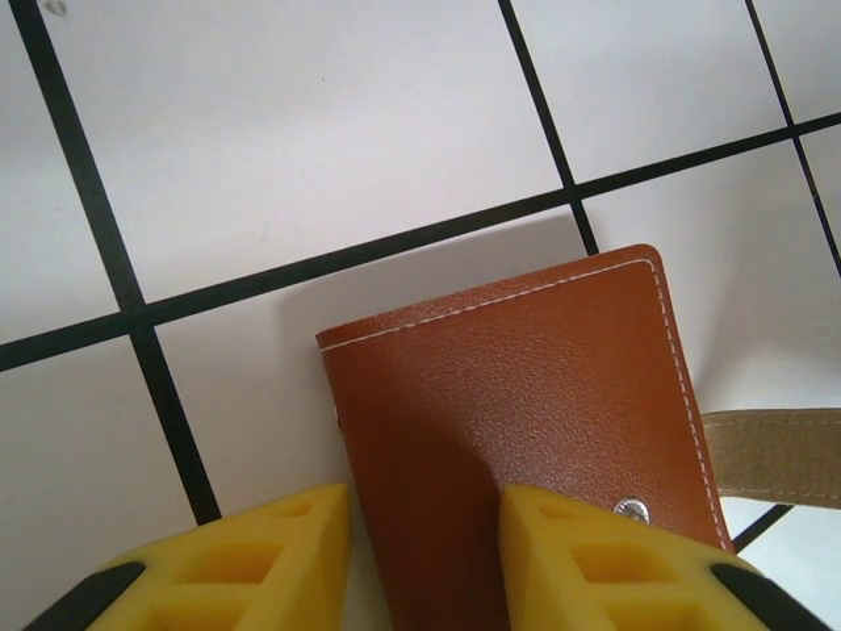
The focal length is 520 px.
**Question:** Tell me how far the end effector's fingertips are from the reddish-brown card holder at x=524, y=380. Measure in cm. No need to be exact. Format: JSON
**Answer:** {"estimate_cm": 3}

